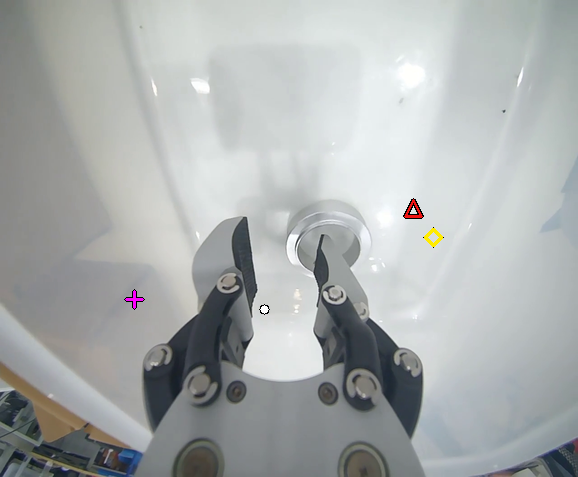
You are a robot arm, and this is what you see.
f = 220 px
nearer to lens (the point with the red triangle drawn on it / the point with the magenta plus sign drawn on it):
The point with the red triangle drawn on it
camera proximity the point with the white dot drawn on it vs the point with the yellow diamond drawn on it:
The point with the yellow diamond drawn on it
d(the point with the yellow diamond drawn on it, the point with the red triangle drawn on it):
26 millimeters
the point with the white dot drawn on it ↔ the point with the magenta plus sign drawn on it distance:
96 millimeters
